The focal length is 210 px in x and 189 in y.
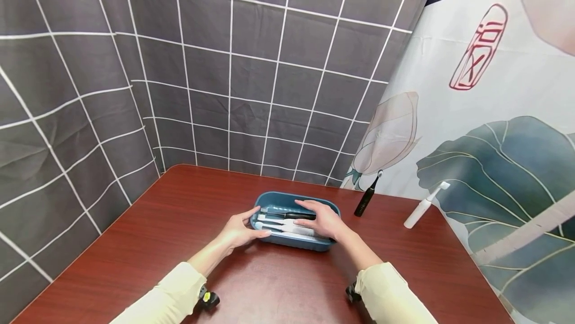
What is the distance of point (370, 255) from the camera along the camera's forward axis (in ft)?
1.439

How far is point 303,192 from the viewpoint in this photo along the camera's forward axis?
778 millimetres

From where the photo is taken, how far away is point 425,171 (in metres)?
0.714

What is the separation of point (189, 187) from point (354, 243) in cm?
51.3

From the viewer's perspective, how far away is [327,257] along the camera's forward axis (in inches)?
21.87

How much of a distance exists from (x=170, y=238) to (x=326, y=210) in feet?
1.334

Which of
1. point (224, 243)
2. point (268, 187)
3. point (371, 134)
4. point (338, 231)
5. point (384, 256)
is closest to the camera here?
point (224, 243)

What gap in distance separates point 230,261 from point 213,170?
37.9 centimetres

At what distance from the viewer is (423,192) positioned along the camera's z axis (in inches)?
30.09

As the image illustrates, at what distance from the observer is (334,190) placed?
797 mm

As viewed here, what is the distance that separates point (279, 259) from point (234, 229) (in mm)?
162

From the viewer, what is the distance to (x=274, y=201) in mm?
655

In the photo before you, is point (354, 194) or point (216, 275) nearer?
point (216, 275)

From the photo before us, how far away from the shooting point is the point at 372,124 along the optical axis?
664 mm

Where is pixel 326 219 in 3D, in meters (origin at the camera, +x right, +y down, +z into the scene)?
(0.104, 0.156, 0.517)

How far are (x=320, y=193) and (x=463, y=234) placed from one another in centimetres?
45.5

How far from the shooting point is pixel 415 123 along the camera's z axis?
24.43 inches

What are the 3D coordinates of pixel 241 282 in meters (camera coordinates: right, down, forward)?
(-0.099, 0.303, 0.479)

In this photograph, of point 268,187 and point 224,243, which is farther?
point 268,187

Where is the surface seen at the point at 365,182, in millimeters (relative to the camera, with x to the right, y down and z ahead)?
(288, 82, 750)

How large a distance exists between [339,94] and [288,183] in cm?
39.0

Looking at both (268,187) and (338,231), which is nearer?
(338,231)

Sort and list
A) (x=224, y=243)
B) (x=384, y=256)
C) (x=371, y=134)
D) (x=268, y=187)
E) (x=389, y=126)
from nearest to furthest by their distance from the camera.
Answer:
(x=224, y=243) → (x=384, y=256) → (x=389, y=126) → (x=371, y=134) → (x=268, y=187)
